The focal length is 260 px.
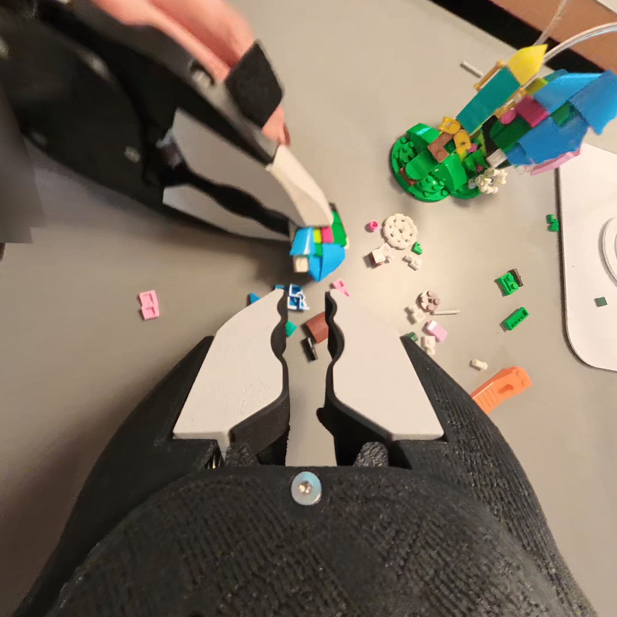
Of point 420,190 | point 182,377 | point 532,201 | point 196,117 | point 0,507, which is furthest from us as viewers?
point 532,201

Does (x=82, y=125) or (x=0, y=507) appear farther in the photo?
(x=0, y=507)

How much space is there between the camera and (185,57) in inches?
3.52

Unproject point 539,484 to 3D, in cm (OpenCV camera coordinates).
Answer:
(17.5, 13.4, 19.6)

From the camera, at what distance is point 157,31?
0.086 m

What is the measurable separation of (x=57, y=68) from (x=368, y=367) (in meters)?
0.145

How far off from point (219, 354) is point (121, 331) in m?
0.108

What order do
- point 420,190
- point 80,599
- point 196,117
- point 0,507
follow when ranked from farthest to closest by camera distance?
1. point 420,190
2. point 0,507
3. point 196,117
4. point 80,599

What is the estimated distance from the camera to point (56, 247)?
0.156 meters

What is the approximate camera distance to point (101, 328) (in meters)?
0.154

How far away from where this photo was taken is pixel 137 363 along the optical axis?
155mm

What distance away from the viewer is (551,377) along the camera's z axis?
214 mm

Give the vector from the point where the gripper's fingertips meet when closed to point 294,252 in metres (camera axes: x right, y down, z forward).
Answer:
(-0.007, -0.025, 0.005)

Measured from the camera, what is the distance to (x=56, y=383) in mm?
145

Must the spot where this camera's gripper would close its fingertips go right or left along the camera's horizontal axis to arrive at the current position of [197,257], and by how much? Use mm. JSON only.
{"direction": "left", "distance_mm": 74}

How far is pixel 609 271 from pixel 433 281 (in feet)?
0.606

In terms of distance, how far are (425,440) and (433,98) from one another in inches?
11.78

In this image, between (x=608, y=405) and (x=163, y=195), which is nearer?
(x=163, y=195)

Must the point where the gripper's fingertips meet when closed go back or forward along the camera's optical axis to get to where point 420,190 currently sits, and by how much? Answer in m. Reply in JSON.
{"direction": "forward", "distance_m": 0.068}

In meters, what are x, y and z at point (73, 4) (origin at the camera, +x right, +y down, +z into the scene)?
(-0.069, -0.090, 0.077)

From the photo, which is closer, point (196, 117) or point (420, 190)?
point (196, 117)

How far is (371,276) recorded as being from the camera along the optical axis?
0.645ft

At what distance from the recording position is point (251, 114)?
0.113 metres

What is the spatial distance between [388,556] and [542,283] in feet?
0.908

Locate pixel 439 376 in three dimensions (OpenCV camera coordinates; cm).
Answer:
(4.0, 2.1, 7.9)

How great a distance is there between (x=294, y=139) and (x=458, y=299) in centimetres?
18.1

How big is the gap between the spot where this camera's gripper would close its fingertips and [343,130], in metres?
0.158
